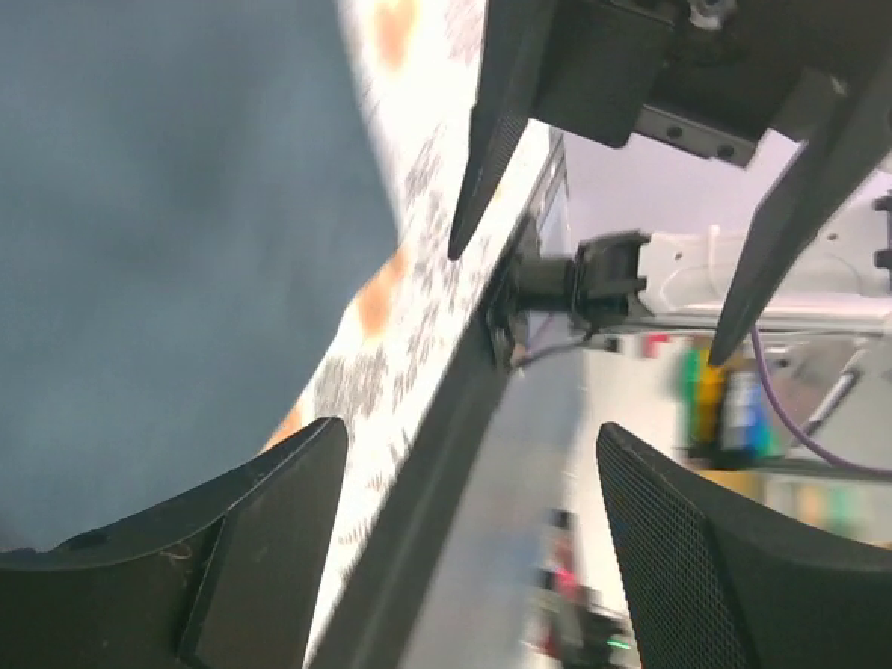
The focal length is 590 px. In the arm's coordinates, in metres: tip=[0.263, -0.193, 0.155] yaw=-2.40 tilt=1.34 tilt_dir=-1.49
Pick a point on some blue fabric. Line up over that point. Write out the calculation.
Blue fabric: pixel (196, 216)
Going straight down, the gripper lands at: (156, 414)
Error right in the image: about 0.011 m
Error up in the image: about 0.066 m
Image right, in the arm's axes = (cos(yaw), sin(yaw)) = (cos(-2.40), sin(-2.40)) = (-0.737, -0.675)
Image up, in the arm's axes = (-sin(yaw), cos(yaw)) = (0.675, -0.737)
Move = error right * image right + error up * image up = 0.011 * (-0.737, -0.675) + 0.066 * (0.675, -0.737) = (0.036, -0.056) m
Target = tip + move = (0.263, -0.193) + (0.036, -0.056) = (0.299, -0.249) m
Length of the move = sqrt(0.036^2 + (-0.056)^2) = 0.067 m
Lined up already (within 0.02 m)? 0.067 >= 0.02, so no
